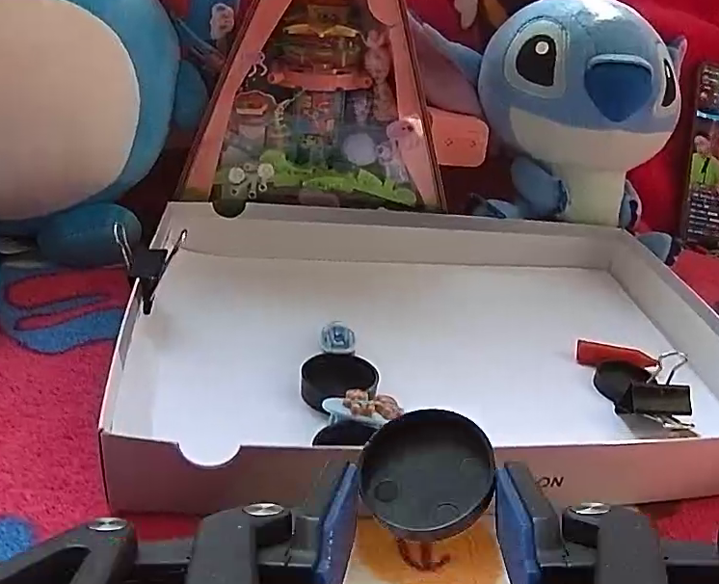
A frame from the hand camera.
Need to know the nearer one: the surface at (142, 449) or the surface at (258, 182). The surface at (142, 449).
Which is more close to camera, the surface at (710, 125) or the surface at (280, 216)? The surface at (280, 216).
Which has the lower depth value, the surface at (304, 180) or the surface at (442, 397)? The surface at (442, 397).
How far does the surface at (258, 182) sit from the surface at (710, 125)? Roughly is fine. Approximately 38cm.
i need the depth for the surface at (366, 382)
Roughly is fine. Approximately 31cm.
Straight-line distance, the surface at (442, 397) to the surface at (304, 180)? Roughly is fine. Approximately 18cm.
